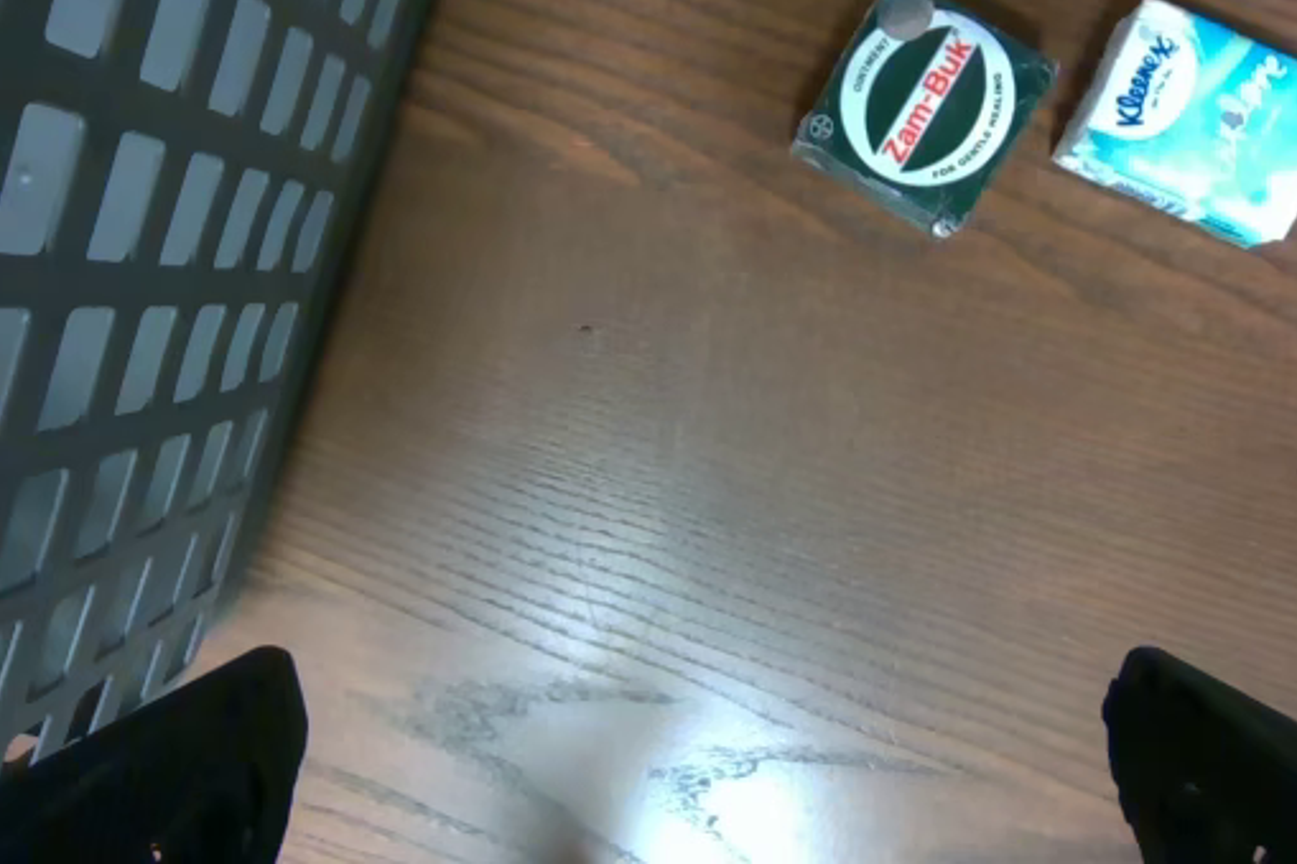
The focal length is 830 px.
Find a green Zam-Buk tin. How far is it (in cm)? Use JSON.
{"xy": [936, 85], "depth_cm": 26.3}
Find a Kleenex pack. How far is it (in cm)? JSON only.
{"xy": [1209, 123], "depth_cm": 25.8}
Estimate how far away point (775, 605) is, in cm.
31.0
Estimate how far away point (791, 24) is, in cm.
29.0
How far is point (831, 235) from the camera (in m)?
0.296
